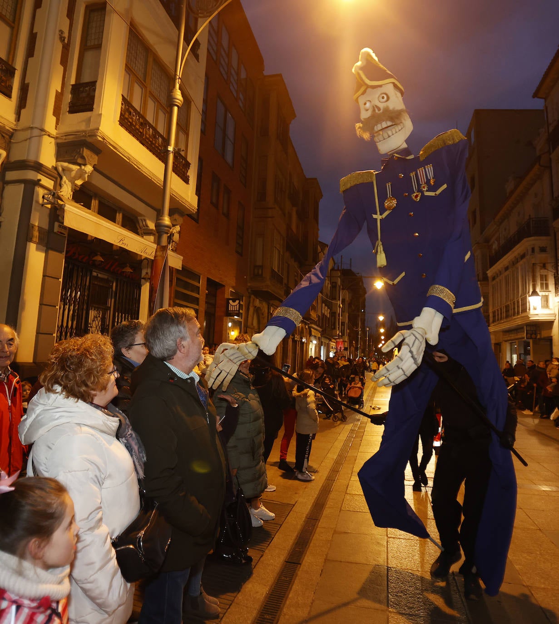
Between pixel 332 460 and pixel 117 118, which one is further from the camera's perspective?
pixel 117 118

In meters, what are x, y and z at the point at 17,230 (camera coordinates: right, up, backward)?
(-4.89, 1.52, -8.15)

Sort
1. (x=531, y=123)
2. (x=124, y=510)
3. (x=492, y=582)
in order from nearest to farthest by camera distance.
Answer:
(x=124, y=510) → (x=492, y=582) → (x=531, y=123)

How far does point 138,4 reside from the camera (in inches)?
405

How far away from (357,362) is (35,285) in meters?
16.0

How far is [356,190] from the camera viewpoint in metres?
3.51

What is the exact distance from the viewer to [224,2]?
28.5 ft

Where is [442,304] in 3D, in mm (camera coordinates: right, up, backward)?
(1015, 44, -2707)

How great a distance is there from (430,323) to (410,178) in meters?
1.21

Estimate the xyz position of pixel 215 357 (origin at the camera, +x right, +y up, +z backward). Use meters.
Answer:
(-0.44, -0.32, -3.03)

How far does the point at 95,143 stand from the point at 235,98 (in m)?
11.9

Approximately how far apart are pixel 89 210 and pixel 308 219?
26406 mm

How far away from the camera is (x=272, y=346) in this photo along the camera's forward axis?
290 cm

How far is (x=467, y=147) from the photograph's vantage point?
3170 millimetres

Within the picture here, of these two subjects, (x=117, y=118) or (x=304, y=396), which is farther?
(x=117, y=118)

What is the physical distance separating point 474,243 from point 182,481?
139 feet

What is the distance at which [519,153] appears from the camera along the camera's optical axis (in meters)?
35.8

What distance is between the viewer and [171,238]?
12.8 metres

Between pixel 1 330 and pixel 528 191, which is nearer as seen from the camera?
pixel 1 330

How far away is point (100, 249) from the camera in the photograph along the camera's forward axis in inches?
415

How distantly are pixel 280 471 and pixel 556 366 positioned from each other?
10.6m

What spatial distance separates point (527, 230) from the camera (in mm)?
24906

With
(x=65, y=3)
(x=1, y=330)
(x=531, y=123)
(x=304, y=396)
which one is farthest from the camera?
(x=531, y=123)
